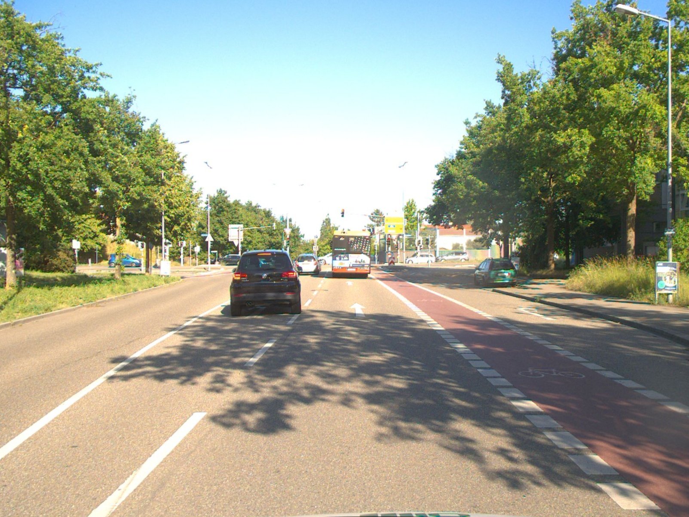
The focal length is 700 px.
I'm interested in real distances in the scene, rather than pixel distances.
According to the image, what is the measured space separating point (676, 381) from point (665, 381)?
16 cm

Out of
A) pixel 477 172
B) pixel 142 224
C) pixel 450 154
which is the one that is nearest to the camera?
pixel 477 172

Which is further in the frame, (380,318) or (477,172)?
(477,172)

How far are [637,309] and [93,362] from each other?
14226 millimetres

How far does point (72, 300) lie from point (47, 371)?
14.3 metres

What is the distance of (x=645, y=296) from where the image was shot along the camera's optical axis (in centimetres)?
2258

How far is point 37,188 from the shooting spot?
923 inches

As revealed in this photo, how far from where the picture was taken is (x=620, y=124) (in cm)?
2642

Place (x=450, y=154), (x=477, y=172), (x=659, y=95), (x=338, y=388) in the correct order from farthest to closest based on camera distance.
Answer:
1. (x=450, y=154)
2. (x=477, y=172)
3. (x=659, y=95)
4. (x=338, y=388)

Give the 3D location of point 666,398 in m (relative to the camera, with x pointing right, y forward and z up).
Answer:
(3.70, 7.83, -1.53)

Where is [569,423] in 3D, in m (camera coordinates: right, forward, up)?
(2.12, 6.47, -1.48)

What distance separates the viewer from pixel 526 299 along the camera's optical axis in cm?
2543

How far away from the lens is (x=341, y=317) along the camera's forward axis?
1756 cm

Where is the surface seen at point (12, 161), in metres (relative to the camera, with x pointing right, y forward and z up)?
(-11.83, 25.41, 3.29)

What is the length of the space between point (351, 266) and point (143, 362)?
34.8 meters

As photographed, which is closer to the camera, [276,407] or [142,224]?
[276,407]

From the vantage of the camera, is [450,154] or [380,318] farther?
[450,154]

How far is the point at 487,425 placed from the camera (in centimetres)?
651

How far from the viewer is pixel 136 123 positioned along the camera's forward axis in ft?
126

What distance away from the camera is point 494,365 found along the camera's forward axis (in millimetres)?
9993

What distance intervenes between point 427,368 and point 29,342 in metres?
8.62

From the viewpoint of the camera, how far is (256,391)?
807 centimetres

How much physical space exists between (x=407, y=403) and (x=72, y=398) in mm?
3765
